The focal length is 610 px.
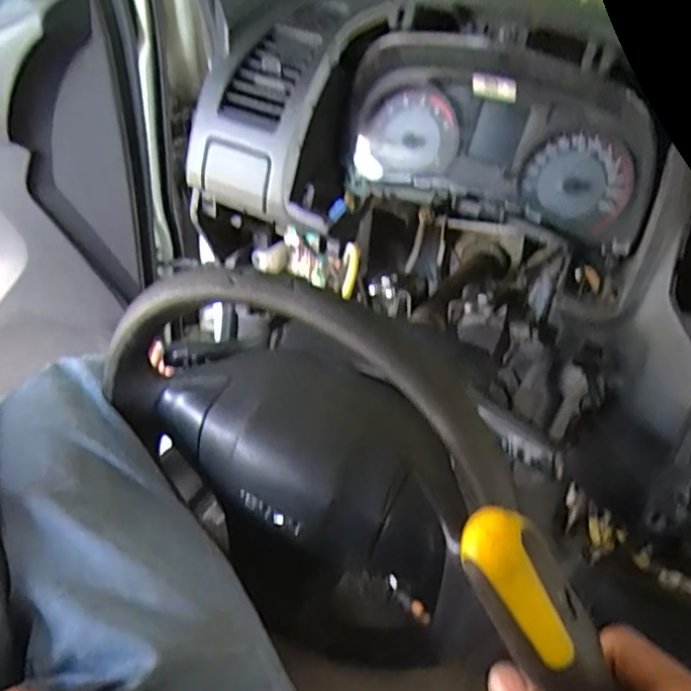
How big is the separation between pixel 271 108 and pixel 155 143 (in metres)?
0.286

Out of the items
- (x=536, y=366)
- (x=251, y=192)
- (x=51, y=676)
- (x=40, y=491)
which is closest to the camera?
(x=51, y=676)

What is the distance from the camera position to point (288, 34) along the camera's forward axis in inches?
24.52

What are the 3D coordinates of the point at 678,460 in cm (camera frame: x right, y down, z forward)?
(28.6, 9.9, 52.5)

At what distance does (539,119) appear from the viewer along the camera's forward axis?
0.583m

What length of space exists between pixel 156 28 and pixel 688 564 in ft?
3.210

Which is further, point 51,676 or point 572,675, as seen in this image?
point 51,676

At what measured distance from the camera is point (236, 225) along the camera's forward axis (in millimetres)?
795

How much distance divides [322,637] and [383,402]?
231mm

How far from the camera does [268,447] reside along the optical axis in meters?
0.500

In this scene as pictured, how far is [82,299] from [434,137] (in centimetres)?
58.0

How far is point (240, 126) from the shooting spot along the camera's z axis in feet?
2.154

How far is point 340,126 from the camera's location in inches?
24.86

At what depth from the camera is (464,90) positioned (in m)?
0.589

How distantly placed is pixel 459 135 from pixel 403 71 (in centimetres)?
8.4

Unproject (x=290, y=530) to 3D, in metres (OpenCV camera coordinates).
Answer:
(-0.044, 0.149, 0.491)

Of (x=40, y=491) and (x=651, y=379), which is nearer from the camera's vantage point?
(x=40, y=491)

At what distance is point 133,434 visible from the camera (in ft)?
1.828

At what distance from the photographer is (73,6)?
67.5 centimetres

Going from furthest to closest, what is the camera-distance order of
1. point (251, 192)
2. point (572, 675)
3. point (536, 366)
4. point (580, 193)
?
point (536, 366), point (251, 192), point (580, 193), point (572, 675)

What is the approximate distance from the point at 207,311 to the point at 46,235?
0.294 m

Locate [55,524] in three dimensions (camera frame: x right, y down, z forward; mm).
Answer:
(-220, 136, 463)

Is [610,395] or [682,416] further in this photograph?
[610,395]
